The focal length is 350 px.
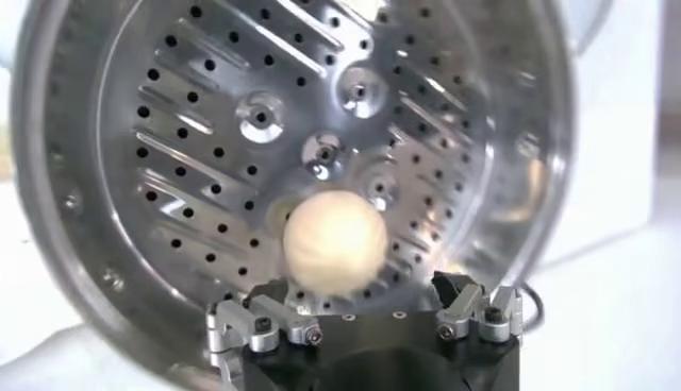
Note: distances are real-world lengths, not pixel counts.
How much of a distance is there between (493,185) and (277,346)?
210mm

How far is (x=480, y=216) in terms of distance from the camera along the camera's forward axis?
0.28 metres

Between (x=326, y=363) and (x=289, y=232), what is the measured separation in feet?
0.38

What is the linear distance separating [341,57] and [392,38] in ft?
0.13

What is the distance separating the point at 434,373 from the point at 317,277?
0.374ft

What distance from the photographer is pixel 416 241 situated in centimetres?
28.5

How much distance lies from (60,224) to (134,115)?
7.9 centimetres

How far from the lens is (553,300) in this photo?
49.6 centimetres

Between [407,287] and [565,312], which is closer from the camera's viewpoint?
[407,287]

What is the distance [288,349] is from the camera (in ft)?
0.47

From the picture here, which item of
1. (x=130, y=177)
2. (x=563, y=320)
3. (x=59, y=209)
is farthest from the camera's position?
(x=563, y=320)

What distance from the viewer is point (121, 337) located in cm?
17.7

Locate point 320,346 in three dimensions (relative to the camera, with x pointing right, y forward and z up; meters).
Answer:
(-0.009, 0.144, -0.060)

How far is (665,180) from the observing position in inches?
22.85

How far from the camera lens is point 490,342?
14.6 centimetres

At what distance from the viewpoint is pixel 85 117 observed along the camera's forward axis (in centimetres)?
18.8

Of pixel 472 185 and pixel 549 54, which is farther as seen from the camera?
pixel 472 185

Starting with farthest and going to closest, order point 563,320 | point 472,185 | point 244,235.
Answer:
point 563,320, point 472,185, point 244,235

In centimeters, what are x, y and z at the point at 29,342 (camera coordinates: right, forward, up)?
(-29.1, 32.2, -13.0)

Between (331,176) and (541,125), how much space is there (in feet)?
0.49

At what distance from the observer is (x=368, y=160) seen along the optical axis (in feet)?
0.86

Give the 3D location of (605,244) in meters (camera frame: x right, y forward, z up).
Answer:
(0.414, 0.547, -0.068)

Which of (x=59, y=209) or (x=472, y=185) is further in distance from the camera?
(x=472, y=185)
